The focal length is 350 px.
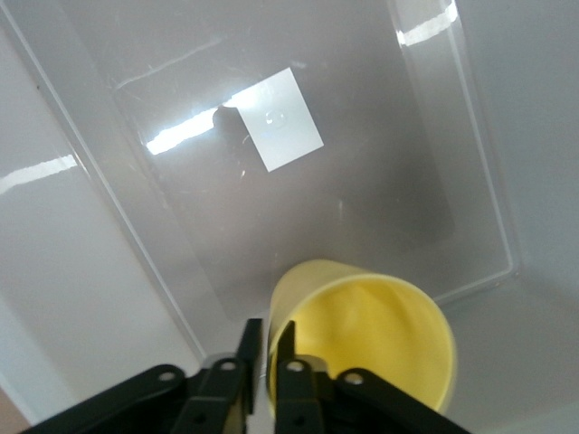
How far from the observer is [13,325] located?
5.30 inches

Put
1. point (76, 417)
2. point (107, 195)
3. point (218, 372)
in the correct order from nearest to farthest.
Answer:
1. point (76, 417)
2. point (218, 372)
3. point (107, 195)

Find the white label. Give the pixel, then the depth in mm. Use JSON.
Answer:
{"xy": [281, 120], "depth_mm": 194}

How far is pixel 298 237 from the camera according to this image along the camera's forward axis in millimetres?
212

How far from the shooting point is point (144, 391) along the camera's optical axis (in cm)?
10.2

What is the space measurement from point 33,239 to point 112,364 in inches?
2.73

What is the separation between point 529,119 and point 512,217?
0.062 metres

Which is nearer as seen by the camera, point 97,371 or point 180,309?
point 97,371

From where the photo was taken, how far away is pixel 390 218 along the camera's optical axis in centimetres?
21.2

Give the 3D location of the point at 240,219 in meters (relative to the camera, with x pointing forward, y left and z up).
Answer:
(0.208, 0.031, 0.001)

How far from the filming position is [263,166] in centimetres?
20.0

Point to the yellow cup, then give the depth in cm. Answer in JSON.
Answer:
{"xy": [366, 330], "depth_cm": 20.2}

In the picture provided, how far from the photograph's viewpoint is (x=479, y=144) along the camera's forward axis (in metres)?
0.202

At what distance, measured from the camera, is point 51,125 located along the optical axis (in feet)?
0.603

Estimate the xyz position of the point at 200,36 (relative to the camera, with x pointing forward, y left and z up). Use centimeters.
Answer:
(18.2, 4.8, 9.6)

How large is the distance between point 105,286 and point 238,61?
137 mm

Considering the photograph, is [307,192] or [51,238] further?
[307,192]

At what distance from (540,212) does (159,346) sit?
0.223 meters

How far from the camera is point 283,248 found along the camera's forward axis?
0.701 ft
